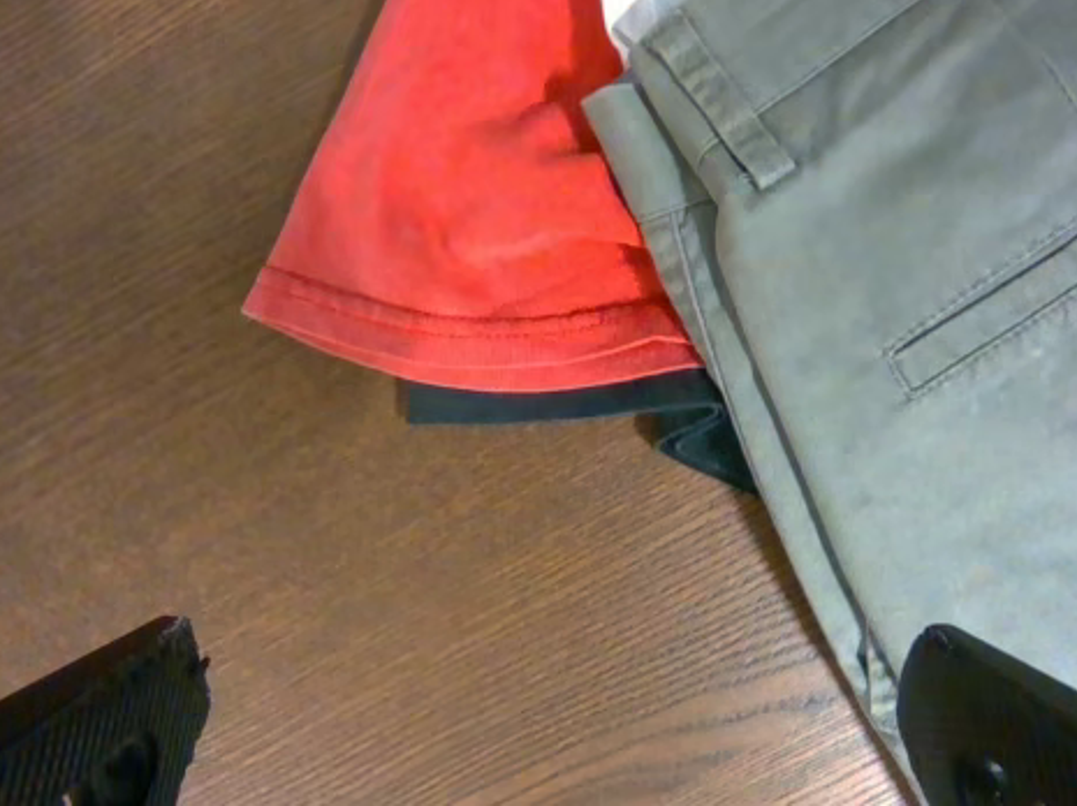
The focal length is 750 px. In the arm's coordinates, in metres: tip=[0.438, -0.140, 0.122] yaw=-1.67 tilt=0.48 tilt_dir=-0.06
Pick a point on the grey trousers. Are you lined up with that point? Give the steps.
Grey trousers: at (957, 167)
Going straight down, the gripper lands at: (561, 523)
Gap right in the picture ≈ 0.098 m
Gap up in the picture ≈ 0.093 m
Picture right, in the arm's axes = (cos(yaw), sin(yaw)) = (cos(-1.67), sin(-1.67)) = (-0.099, -0.995)
Picture up, in the arm's axes = (-sin(yaw), cos(yaw)) = (0.995, -0.099)
Move = gap right × picture right + gap up × picture up = 0.098 × (-0.099, -0.995) + 0.093 × (0.995, -0.099) = (0.083, -0.107) m
Target = tip + move = (0.438, -0.140) + (0.083, -0.107) = (0.521, -0.247) m
Length of the move = √(0.083² + (-0.107)²) = 0.135 m
Lined up (within 0.02 m)? 0.135 ≥ 0.02, so no
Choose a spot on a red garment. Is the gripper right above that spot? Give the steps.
Red garment: at (457, 272)
Going straight down, the gripper lands at: (561, 523)
Gap right in the picture ≈ -0.030 m
Gap up in the picture ≈ 0.073 m
Picture right, in the arm's axes = (cos(yaw), sin(yaw)) = (cos(-1.67), sin(-1.67)) = (-0.099, -0.995)
Picture up, in the arm's axes = (-sin(yaw), cos(yaw)) = (0.995, -0.099)
Move = gap right × picture right + gap up × picture up = -0.030 × (-0.099, -0.995) + 0.073 × (0.995, -0.099) = (0.076, 0.023) m
Target = tip + move = (0.438, -0.140) + (0.076, 0.023) = (0.514, -0.117) m
Length of the move = √(0.076² + 0.023²) = 0.079 m
Lined up (within 0.02 m)? 0.079 ≥ 0.02, so no
